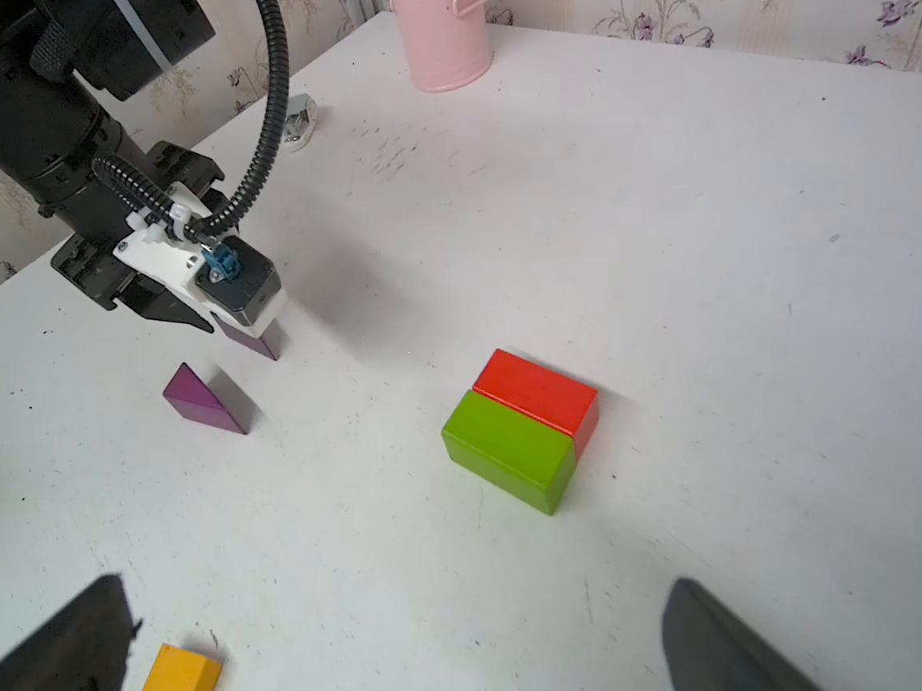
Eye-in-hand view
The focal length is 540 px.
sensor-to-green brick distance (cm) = 27.2
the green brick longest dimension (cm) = 6.4
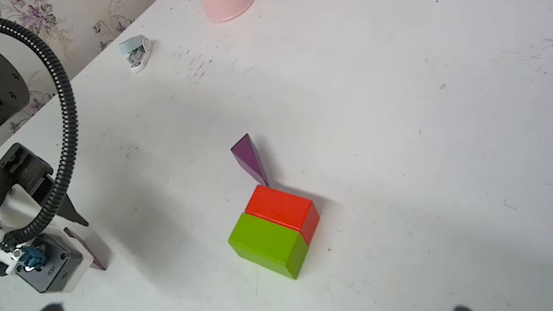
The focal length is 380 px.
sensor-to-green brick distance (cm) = 32.7
